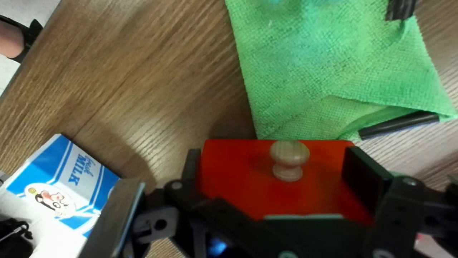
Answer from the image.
**Question:** For my lab report, what is the width of the round wooden knob?
**Answer:** ~0.8 inches

**Question:** the depth at the round wooden knob?
**Answer:** ~6.3 inches

